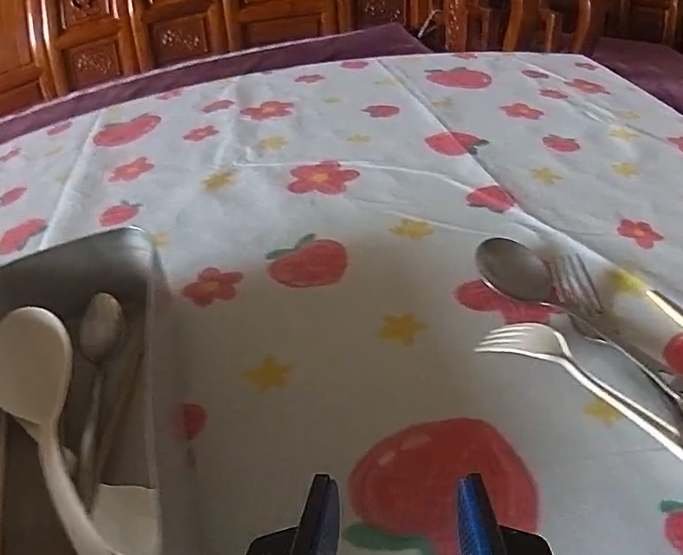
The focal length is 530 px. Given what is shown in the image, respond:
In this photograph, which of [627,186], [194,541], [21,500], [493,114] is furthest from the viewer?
[493,114]

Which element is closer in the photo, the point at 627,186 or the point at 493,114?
the point at 627,186

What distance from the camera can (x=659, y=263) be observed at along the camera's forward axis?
31.1cm

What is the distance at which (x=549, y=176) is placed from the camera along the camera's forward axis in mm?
402

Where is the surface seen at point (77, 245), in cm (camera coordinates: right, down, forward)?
(-15.0, -2.2, 27.8)

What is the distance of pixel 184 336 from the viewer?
0.29 metres

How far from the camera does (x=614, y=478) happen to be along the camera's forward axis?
0.650ft

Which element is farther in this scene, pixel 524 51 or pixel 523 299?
pixel 524 51

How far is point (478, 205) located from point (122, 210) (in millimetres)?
276

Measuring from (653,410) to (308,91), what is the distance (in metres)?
0.48

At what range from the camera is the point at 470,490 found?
0.351 ft

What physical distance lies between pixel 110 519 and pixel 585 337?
0.817 feet

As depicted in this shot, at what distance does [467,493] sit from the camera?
0.348ft

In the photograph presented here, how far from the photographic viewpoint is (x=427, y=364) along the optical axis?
25.8 centimetres

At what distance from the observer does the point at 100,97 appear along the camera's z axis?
3.413 ft

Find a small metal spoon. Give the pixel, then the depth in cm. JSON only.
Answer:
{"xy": [102, 323], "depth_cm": 28.1}

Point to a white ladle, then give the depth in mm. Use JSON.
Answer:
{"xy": [27, 365], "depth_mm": 238}

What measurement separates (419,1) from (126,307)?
3.791 ft

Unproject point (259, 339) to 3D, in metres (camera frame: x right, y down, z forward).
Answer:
(-0.044, 0.032, 0.281)
